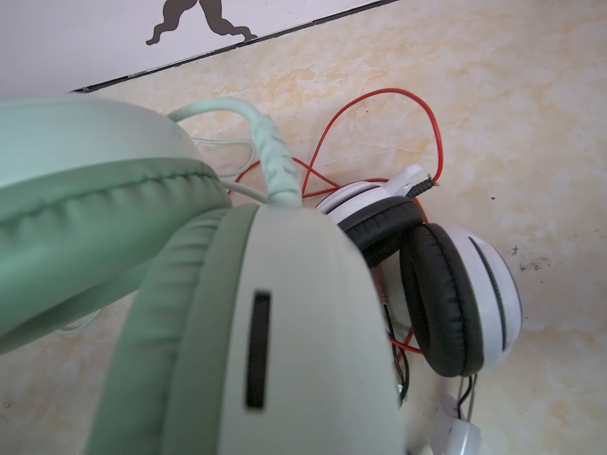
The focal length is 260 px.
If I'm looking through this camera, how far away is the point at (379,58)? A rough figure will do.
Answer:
about 37 centimeters
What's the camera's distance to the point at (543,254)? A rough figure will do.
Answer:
about 25 centimeters
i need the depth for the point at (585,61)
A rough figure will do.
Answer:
about 32 centimeters
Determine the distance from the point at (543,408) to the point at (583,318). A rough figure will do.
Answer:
about 8 centimeters
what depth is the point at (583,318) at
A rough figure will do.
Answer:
about 23 centimeters
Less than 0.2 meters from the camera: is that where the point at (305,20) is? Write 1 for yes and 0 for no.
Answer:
0
